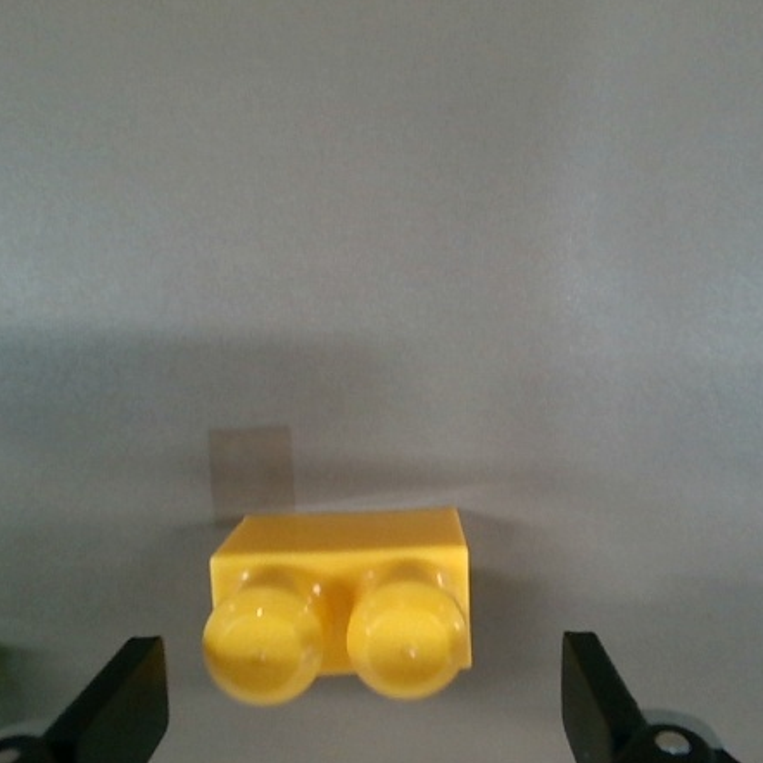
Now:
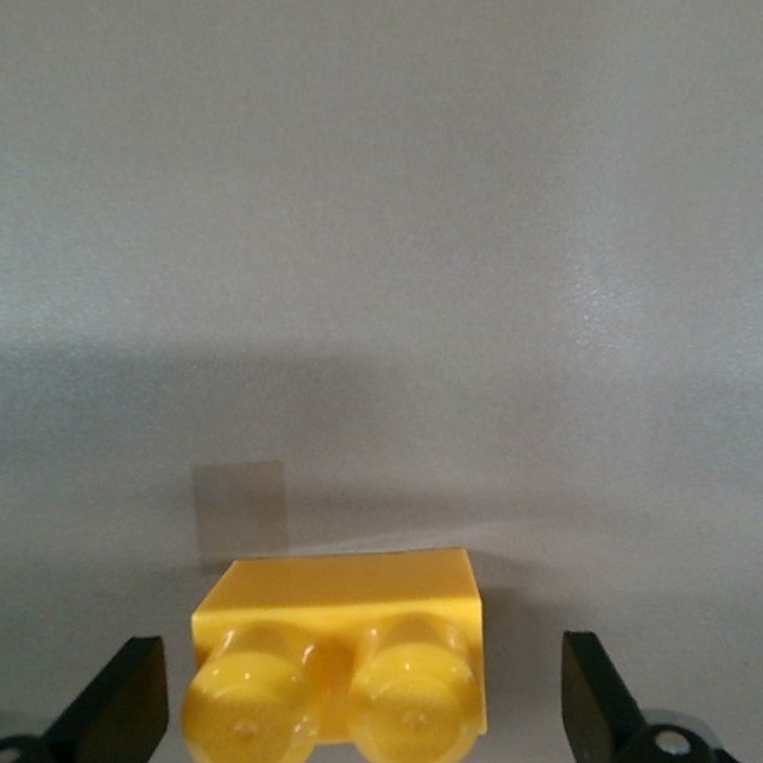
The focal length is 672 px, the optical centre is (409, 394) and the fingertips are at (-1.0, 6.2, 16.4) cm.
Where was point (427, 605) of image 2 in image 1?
[419, 552]
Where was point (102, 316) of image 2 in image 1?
[126, 291]
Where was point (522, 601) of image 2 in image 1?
[508, 558]
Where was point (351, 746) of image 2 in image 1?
[352, 675]
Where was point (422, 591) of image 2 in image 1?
[415, 541]
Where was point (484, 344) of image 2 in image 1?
[475, 321]
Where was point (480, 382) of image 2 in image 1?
[471, 356]
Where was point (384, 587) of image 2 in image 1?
[381, 538]
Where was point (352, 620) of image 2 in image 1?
[352, 564]
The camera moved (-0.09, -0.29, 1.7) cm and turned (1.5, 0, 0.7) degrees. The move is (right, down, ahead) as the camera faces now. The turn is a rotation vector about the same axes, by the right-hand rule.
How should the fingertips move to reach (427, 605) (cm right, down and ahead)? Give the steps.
In image 1: (419, 552)
Lens distortion: small
Without the rotation = (419, 552) rotated by (-1.5, 0, -0.7) degrees = (421, 571)
Shift in y = 571 - 605 = -34 px
Pixels from centre = 571 - 394 = 177 px
Depth = (focal length × move down - pixels from centre × move ahead) / shift = (672 × (-0.29) - 177 × 1.7) / (-34) = (-194.88 - 300.9) / (-34) = -495.78 / (-34) = 14.6 cm
Right of the camera = (x - centre x) × depth / focal length = (427 - 409) × 14.6 / 672 = 0.4 cm
Down from the camera = (y - centre y) × depth / focal length = (605 - 394) × 14.6 / 672 = 4.6 cm
From the fingertips = (right, down, depth) - fingertips = (0.4, 4.6, 14.6) - (-1.0, 6.2, 16.4) = (1.4, -1.6, -1.8) cm
Between the fingers? maybe
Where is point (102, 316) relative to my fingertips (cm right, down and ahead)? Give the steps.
In image 1: (126, 291)
Lens distortion: small
Without the rotation = (126, 291) rotated by (-1.5, 0, -0.7) degrees = (126, 312)
Shift in x = 126 - 102 = 24 px
Pixels from centre = 126 - 409 = -283 px
Depth = (focal length × move right - pixels from centre × move ahead) / shift = (672 × (-0.09) - (-283) × 1.7) / 24 = (-60.48 - (-481.1)) / 24 = 420.62 / 24 = 17.5 cm
Right of the camera = (x - centre x) × depth / focal length = (102 - 409) × 17.5 / 672 = -8.0 cm
Down from the camera = (y - centre y) × depth / focal length = (316 - 394) × 17.5 / 672 = -2.0 cm
From the fingertips = (right, down, depth) - fingertips = (-8.0, -2.0, 17.5) - (-1.0, 6.2, 16.4) = (-7.0, -8.2, 1.1) cm
Between the fingers? no
